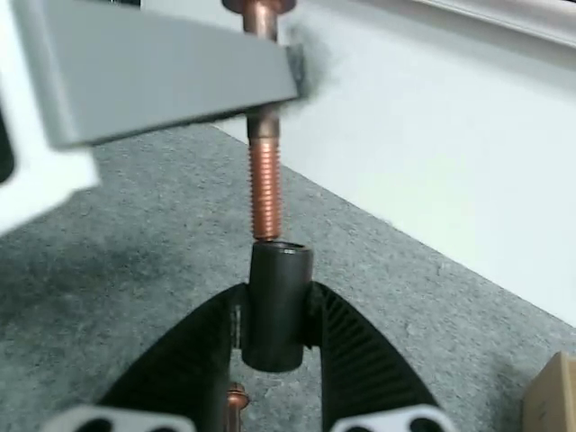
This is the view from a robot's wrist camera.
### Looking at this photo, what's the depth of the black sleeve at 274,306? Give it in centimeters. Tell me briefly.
Approximately 11.4 cm.

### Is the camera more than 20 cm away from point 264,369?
no

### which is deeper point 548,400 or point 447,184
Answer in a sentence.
Point 447,184 is the farther one.

